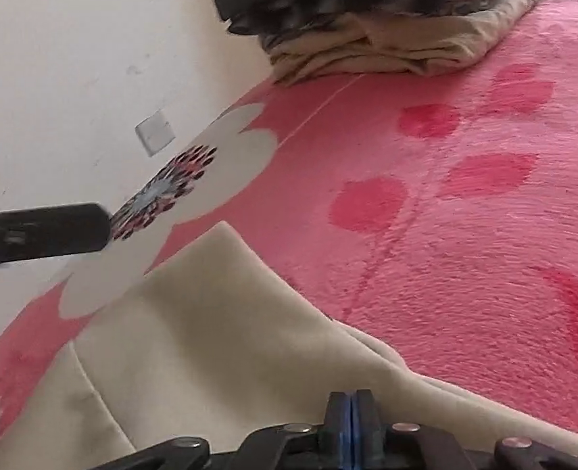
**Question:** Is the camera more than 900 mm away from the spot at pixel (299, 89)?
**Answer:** No.

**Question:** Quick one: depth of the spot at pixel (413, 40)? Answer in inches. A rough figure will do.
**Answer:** The spot at pixel (413, 40) sits about 15 in away.

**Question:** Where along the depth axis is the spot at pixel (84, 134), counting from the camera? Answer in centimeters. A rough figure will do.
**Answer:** Approximately 106 cm.

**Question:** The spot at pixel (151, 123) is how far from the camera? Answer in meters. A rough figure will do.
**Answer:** About 1.18 m.

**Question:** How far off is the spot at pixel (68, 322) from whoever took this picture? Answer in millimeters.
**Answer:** Maybe 334 mm.

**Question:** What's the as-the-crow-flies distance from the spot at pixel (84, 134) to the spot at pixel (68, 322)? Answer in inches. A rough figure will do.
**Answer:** Best guess: 33 in.

